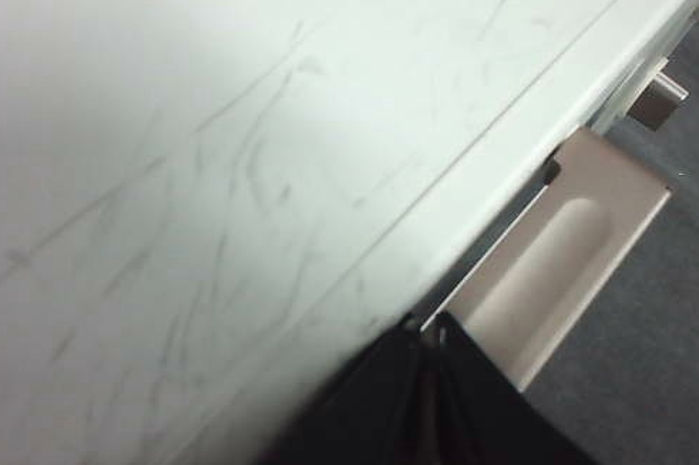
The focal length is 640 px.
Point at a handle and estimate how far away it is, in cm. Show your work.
Position in the image: (567, 255)
Edge pixels: (513, 227), (598, 290)
Span in pixels = √((598 - 513)² + (290 - 227)²) = 106 px
Real span ≈ 2.2 cm
Distance = focal length × real span / span in pixels = 640 × 2.2 / 106 = 13.3 cm
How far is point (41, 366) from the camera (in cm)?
10.3
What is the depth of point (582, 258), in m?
0.14
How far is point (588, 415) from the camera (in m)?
0.32
